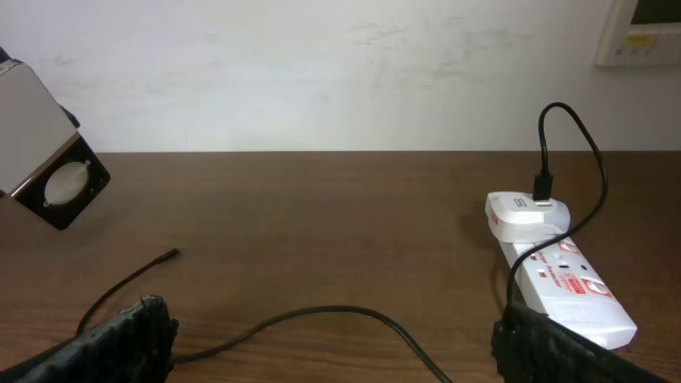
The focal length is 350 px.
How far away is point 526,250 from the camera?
329 mm

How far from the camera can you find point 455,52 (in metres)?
0.53

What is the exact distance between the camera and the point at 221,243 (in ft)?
1.34

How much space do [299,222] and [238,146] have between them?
278 millimetres

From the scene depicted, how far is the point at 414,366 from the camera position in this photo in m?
0.26

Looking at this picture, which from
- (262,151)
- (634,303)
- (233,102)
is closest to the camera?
(634,303)

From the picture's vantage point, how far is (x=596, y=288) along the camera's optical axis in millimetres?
285

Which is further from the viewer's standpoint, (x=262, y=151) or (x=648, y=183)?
(x=262, y=151)

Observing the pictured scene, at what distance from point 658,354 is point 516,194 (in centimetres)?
16.6

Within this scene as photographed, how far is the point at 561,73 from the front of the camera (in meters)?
0.53

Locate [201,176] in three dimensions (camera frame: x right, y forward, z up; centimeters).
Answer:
(-22.4, 56.9, 2.3)

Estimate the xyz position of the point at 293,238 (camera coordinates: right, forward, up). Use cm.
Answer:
(-5.2, 40.8, -5.7)

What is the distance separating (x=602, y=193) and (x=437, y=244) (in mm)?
243

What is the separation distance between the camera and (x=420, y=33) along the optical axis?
523 millimetres

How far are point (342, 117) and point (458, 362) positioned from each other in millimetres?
433

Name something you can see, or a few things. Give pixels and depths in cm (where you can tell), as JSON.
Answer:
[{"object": "cable", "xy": [321, 310]}, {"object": "wall panel", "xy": [638, 26], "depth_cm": 47.7}, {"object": "strip", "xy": [567, 279], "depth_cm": 29.5}]

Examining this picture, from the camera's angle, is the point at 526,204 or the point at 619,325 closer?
the point at 619,325

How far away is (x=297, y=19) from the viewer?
530 mm
